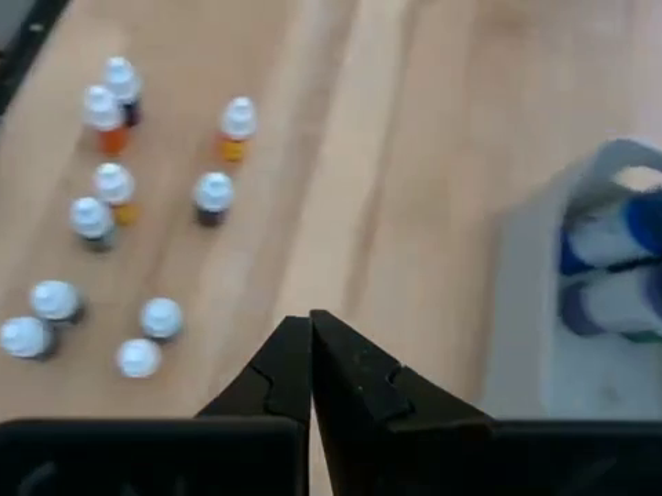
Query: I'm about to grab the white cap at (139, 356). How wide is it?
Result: roughly 0.8 inches
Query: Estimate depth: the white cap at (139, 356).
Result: roughly 7.7 inches
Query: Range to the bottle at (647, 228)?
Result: roughly 9.2 inches
